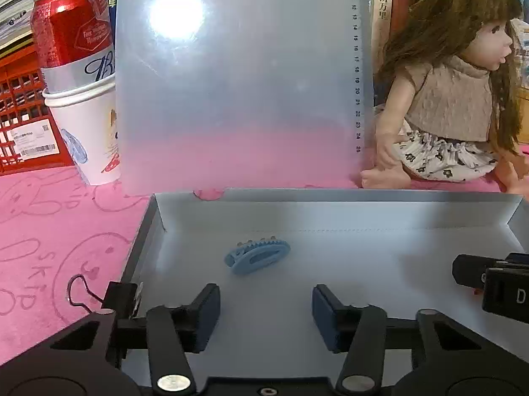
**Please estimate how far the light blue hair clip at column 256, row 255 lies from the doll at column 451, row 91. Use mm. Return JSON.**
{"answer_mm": 231}

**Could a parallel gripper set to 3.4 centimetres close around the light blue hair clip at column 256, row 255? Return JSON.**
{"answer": true}

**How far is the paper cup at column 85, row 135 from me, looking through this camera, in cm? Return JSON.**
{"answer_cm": 22.4}

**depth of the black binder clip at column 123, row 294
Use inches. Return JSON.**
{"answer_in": 5.2}

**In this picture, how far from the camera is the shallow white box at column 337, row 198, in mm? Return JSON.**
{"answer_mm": 201}

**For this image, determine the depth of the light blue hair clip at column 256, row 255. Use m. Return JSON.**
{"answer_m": 0.182}

